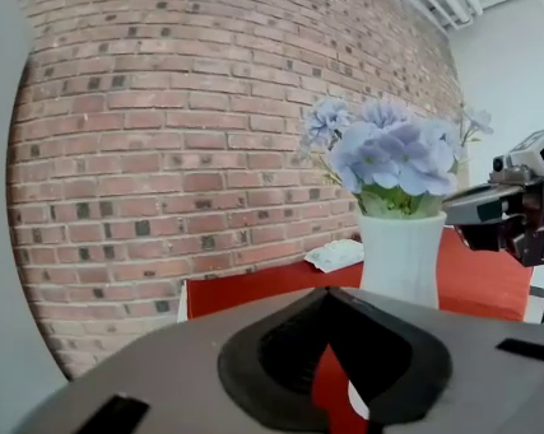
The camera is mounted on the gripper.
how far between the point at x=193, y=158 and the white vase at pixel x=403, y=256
0.552 m
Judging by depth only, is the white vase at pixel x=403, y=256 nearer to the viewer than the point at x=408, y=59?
yes
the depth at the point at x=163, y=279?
0.545 m
